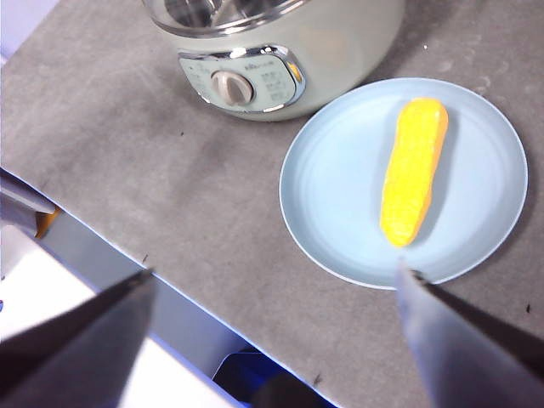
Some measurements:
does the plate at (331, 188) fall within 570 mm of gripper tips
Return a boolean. true
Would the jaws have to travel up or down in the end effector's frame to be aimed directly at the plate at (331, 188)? down
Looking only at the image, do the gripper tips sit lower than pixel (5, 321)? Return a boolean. false
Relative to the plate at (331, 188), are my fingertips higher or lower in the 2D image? lower
